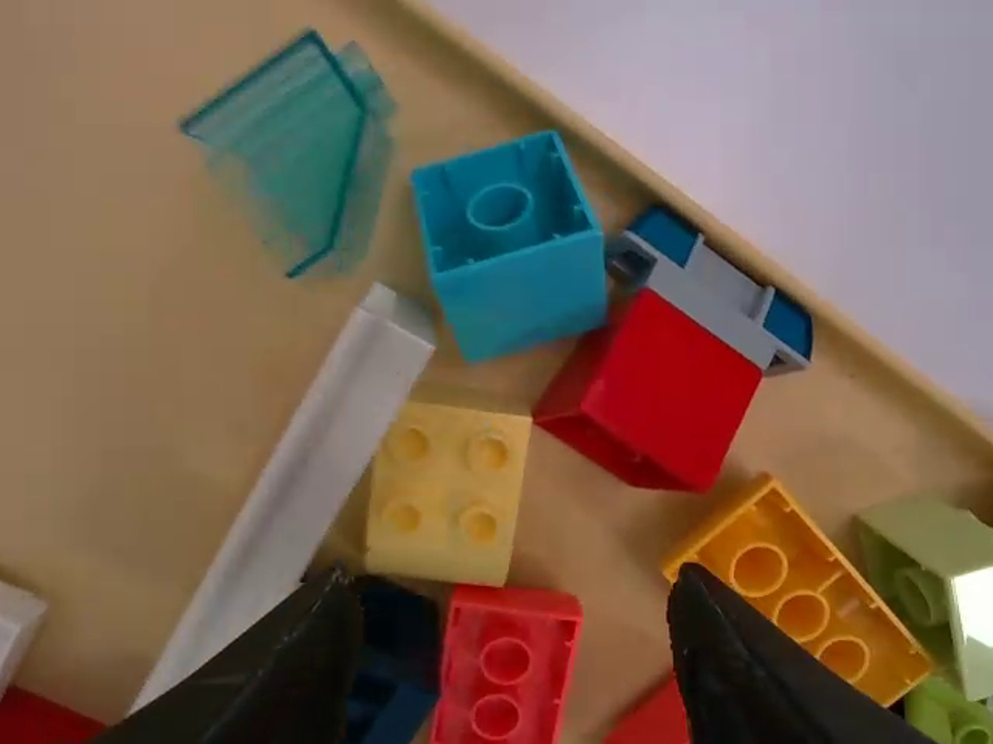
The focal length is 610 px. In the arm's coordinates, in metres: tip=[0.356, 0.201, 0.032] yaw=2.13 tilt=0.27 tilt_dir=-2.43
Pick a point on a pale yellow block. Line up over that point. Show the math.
Pale yellow block: at (447, 493)
Where the gripper would land: (519, 504)
Error right in the picture ~ -0.016 m
Error up in the picture ~ 0.003 m
Picture right, in the arm's axes = (cos(yaw), sin(yaw)) = (cos(2.13), sin(2.13)) = (-0.531, 0.848)
Picture up, in the arm's axes = (-sin(yaw), cos(yaw)) = (-0.848, -0.531)
Move = error right * picture right + error up * picture up = -0.016 * (-0.531, 0.848) + 0.003 * (-0.848, -0.531) = (0.006, -0.015) m
Goal = tip + move = (0.356, 0.201) + (0.006, -0.015) = (0.362, 0.186) m
Length of the move = sqrt(0.006**2 + (-0.015)**2) = 0.016 m
Lined up already (within 0.02 m)? 0.016 < 0.02, so yes
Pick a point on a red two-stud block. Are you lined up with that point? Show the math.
Red two-stud block: at (505, 667)
Where the gripper would land: (519, 504)
Error right in the picture ~ -0.003 m
Error up in the picture ~ -0.045 m
Picture right, in the arm's axes = (cos(yaw), sin(yaw)) = (cos(2.13), sin(2.13)) = (-0.531, 0.848)
Picture up, in the arm's axes = (-sin(yaw), cos(yaw)) = (-0.848, -0.531)
Move = error right * picture right + error up * picture up = -0.003 * (-0.531, 0.848) + (-0.045) * (-0.848, -0.531) = (0.040, 0.021) m
Goal = tip + move = (0.356, 0.201) + (0.040, 0.021) = (0.396, 0.222) m
Length of the move = sqrt(0.040**2 + 0.021**2) = 0.045 m
Lined up (within 0.02 m)? 0.045 >= 0.02, so no
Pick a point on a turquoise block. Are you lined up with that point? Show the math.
Turquoise block: at (520, 296)
Where the gripper would land: (519, 504)
Error right in the picture ~ 0.000 m
Error up in the picture ~ 0.046 m
Picture right, in the arm's axes = (cos(yaw), sin(yaw)) = (cos(2.13), sin(2.13)) = (-0.531, 0.848)
Picture up, in the arm's axes = (-sin(yaw), cos(yaw)) = (-0.848, -0.531)
Move = error right * picture right + error up * picture up = 0.000 * (-0.531, 0.848) + 0.046 * (-0.848, -0.531) = (-0.039, -0.024) m
Goal = tip + move = (0.356, 0.201) + (-0.039, -0.024) = (0.317, 0.177) m
Length of the move = sqrt((-0.039)**2 + (-0.024)**2) = 0.046 m
Lined up (within 0.02 m)? 0.046 >= 0.02, so no
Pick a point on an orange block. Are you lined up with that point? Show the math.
Orange block: at (796, 588)
Where the gripper would land: (519, 504)
Error right in the picture ~ 0.064 m
Error up in the picture ~ -0.021 m
Picture right, in the arm's axes = (cos(yaw), sin(yaw)) = (cos(2.13), sin(2.13)) = (-0.531, 0.848)
Picture up, in the arm's axes = (-sin(yaw), cos(yaw)) = (-0.848, -0.531)
Move = error right * picture right + error up * picture up = 0.064 * (-0.531, 0.848) + (-0.021) * (-0.848, -0.531) = (-0.016, 0.065) m
Goal = tip + move = (0.356, 0.201) + (-0.016, 0.065) = (0.340, 0.266) m
Length of the move = sqrt((-0.016)**2 + 0.065**2) = 0.067 m
Lined up (within 0.02 m)? 0.067 >= 0.02, so no
